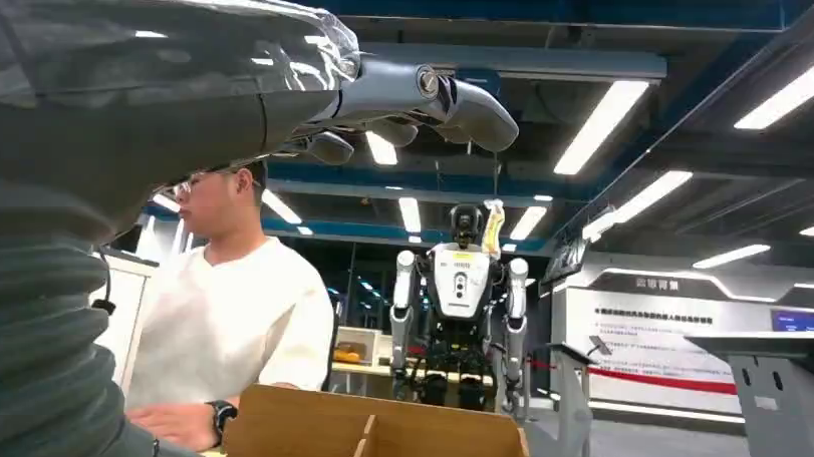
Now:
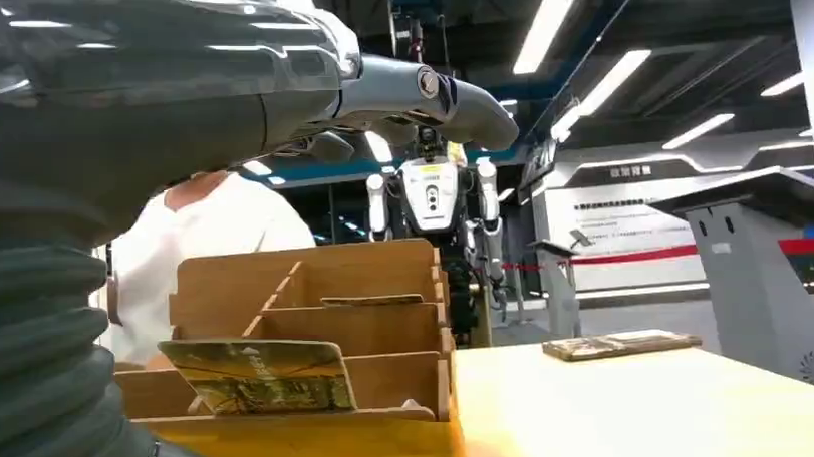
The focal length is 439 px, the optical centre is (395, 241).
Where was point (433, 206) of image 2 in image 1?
[459, 293]
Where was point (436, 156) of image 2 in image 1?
[470, 244]
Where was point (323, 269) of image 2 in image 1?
[393, 427]
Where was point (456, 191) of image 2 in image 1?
[485, 282]
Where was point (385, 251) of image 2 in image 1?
[464, 420]
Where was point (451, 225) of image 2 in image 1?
[474, 316]
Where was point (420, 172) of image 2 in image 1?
[452, 257]
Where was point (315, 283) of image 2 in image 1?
[382, 441]
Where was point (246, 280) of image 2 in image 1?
[309, 421]
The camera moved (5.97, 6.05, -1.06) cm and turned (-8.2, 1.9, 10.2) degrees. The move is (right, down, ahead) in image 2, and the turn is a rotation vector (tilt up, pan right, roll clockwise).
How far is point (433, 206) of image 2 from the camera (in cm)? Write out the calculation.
Same point in image 1: (459, 293)
Lens distortion: small
Corrected for the turn = (459, 293) rotated by (8.2, -1.9, -10.2) degrees = (447, 219)
Parallax in x = 447 - 433 = 14 px
Pixels from centre = 447 - 395 = 52 px
Depth = (focal length * move right - pixels from centre * move ahead) / parallax = (439 * 5.97 - 52 * (-1.06)) / 14 = (2620.83 - (-55.12)) / 14 = 2675.95 / 14 = 191.1 cm
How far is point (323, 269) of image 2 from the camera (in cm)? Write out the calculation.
Same point in image 1: (393, 427)
Lens distortion: small
Corrected for the turn = (393, 427) rotated by (8.2, -1.9, -10.2) degrees = (405, 356)
Parallax in y = 356 - 269 = 87 px
Pixels from centre = 356 - 241 = 115 px
Depth = (focal length * move down - pixels from centre * move ahead) / parallax = (439 * 6.05 - 115 * (-1.06)) / 87 = (2655.95 - (-121.9)) / 87 = 2777.85 / 87 = 31.9 cm
